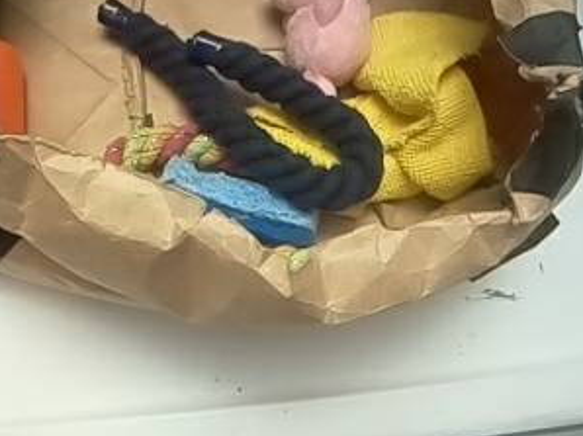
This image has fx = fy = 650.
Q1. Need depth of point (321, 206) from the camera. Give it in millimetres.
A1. Its depth is about 282 mm.

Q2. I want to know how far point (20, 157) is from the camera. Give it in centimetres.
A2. It's 20.2 cm away.

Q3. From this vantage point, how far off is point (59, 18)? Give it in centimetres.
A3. Estimated at 30.9 cm.

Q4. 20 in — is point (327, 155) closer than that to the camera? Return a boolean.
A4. true

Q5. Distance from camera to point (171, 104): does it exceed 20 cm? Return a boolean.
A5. true

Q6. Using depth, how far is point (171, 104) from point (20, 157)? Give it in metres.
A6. Just about 0.112 m.

